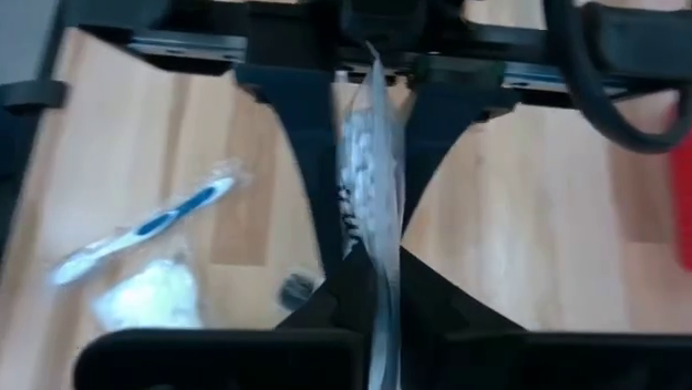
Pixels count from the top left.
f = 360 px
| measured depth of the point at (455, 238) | 27 centimeters |
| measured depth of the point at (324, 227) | 12 centimeters |
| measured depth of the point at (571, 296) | 25 centimeters |
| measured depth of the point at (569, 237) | 26 centimeters |
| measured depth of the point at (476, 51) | 11 centimeters |
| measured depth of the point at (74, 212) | 31 centimeters |
